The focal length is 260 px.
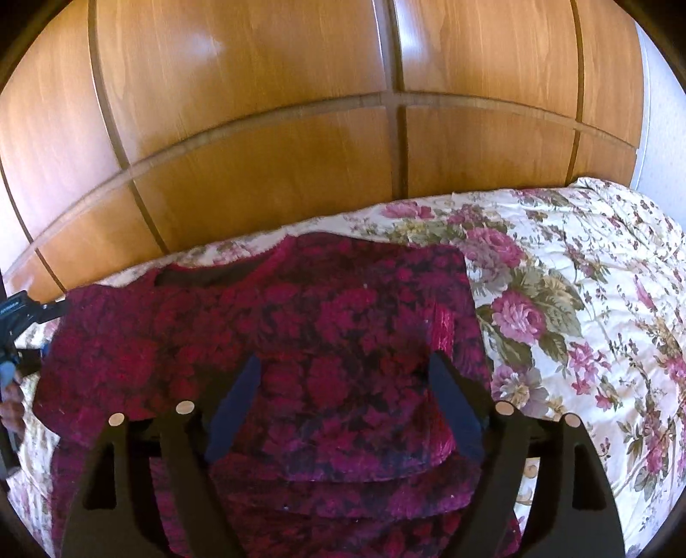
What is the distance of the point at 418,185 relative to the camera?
13.80 inches

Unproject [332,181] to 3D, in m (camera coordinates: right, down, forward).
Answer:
(-0.013, -0.139, 0.328)

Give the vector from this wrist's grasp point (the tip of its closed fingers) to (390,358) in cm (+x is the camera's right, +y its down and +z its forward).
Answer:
(2.4, 0.0, 0.5)

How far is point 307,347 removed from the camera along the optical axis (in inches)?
5.68

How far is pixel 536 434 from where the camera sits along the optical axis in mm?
59

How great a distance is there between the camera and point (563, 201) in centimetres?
29.7

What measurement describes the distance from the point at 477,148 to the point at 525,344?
293 millimetres

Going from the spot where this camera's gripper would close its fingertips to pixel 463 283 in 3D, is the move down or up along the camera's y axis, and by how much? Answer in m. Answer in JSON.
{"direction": "up", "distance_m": 0.039}

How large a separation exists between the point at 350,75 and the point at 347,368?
0.301m

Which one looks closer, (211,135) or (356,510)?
(356,510)

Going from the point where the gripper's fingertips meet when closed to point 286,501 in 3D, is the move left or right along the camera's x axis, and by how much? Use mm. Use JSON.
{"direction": "left", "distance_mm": 29}

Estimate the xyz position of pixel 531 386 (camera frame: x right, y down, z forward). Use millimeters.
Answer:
(139, 73, 151)

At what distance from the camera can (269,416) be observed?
0.121 meters

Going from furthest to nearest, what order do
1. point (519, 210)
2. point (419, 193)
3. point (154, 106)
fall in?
point (419, 193)
point (519, 210)
point (154, 106)

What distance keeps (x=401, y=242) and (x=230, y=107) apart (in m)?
0.251

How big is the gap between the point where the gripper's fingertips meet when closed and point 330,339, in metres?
0.020

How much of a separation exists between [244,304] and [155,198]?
0.855 feet

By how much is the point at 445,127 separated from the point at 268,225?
281 mm

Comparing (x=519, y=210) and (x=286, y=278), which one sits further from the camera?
(x=519, y=210)

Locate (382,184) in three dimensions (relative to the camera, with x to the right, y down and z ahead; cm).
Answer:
(5.4, -14.2, 34.2)

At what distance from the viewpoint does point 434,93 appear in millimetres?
254

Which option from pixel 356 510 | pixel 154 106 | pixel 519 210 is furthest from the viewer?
pixel 519 210

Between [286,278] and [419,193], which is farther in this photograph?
[419,193]

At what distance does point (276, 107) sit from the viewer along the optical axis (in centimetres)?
24.6

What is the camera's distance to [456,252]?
0.553 feet

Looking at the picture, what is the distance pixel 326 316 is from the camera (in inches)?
6.02
